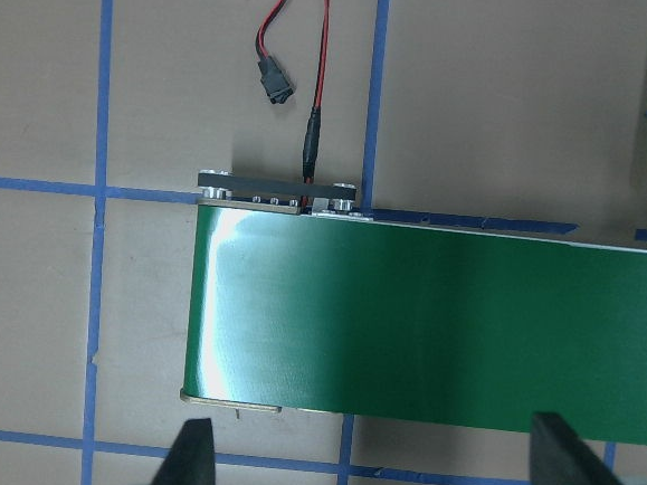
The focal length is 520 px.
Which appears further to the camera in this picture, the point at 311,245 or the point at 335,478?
the point at 335,478

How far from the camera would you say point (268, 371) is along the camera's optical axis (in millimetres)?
398

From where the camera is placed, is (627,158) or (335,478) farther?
(335,478)

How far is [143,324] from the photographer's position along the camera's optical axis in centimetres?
47.5

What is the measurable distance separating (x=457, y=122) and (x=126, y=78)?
292 millimetres

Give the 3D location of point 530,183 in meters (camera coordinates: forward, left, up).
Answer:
(0.451, -0.180, 0.051)

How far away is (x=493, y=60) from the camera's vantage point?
443mm

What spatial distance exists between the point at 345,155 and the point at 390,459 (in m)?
0.280

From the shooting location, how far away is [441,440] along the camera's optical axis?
1.552 feet

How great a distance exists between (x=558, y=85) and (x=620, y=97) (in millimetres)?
55

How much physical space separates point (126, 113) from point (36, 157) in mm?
92

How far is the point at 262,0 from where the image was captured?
0.446 metres

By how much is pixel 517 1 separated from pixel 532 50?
1.69 inches

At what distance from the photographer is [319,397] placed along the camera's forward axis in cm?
39.7

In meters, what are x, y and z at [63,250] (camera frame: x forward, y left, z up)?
(0.473, 0.237, -0.008)

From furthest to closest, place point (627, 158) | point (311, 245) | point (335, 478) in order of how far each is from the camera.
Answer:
point (335, 478)
point (627, 158)
point (311, 245)

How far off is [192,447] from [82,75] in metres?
0.425

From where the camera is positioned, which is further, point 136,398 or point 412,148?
point 136,398

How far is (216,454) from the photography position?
0.482 meters

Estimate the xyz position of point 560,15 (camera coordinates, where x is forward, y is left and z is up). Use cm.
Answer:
(43.8, -20.1, 19.4)

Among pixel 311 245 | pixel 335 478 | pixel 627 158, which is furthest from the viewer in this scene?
pixel 335 478

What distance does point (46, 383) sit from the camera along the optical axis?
0.484 m

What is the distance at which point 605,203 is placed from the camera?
1.477 ft
